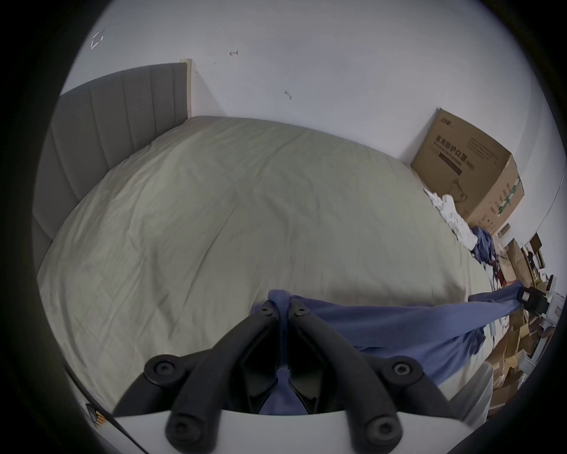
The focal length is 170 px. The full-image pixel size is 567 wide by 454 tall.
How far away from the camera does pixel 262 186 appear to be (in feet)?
1.27

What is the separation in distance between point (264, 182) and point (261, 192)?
0.144 feet

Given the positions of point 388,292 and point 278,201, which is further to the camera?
point 278,201

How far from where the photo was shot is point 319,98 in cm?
72.0

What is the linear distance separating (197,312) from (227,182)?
0.29 m

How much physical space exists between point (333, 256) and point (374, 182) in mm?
403

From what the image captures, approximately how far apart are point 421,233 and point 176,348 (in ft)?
2.08

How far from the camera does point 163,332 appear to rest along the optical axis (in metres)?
0.16

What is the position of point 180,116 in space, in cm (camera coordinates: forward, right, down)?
(67.6, -57.1, -61.1)

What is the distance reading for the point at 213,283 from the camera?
0.22m

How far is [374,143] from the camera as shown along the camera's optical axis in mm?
869

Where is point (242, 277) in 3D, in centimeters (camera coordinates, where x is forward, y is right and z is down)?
(23.9, -6.3, 7.4)

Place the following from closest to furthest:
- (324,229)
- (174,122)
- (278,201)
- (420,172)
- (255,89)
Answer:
(324,229), (278,201), (174,122), (255,89), (420,172)

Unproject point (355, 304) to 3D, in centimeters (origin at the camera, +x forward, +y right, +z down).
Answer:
(23.8, 11.6, 12.5)

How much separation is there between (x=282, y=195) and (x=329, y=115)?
2.428ft

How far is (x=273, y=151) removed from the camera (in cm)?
53.1

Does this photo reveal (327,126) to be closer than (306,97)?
No

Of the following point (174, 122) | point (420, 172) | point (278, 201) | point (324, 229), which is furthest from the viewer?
point (420, 172)

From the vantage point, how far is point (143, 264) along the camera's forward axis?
0.21 meters

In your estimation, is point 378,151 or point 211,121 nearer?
point 211,121

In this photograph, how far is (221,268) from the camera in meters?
0.24

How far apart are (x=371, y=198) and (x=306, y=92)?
2.285ft

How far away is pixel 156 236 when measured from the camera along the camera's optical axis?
248 millimetres
